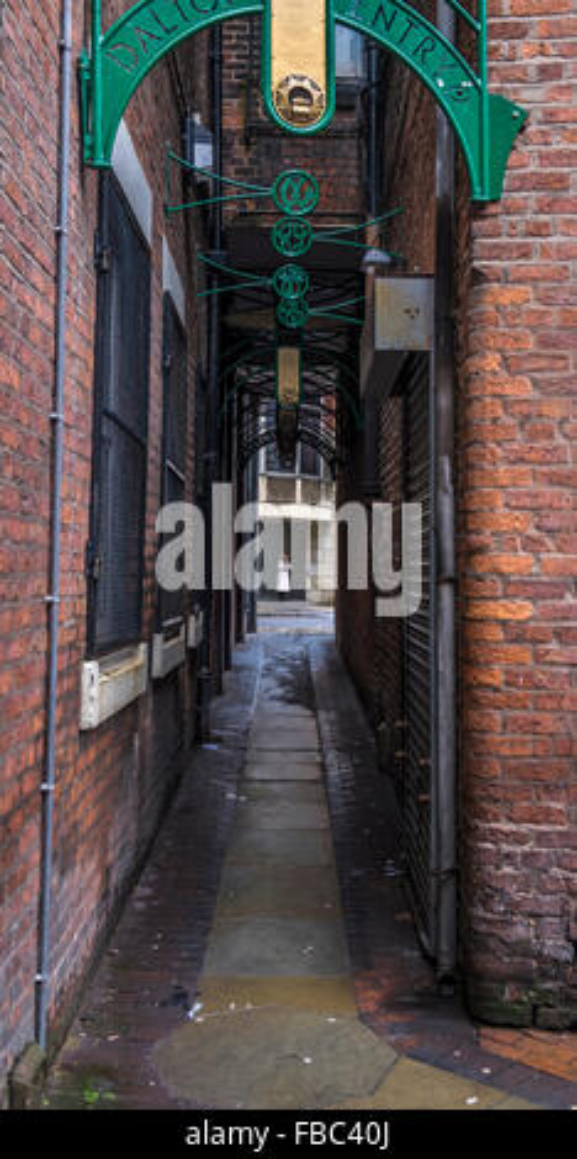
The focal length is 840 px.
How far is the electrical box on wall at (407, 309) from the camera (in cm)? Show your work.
Edge pixels: (404, 276), (404, 352)
Actual size ≈ 35.2 cm
Size in pixels = 352 − 276 = 76 px
Depth = focal length × actual size ÷ size in pixels = 840 × 35.2 ÷ 76 = 389.1 cm
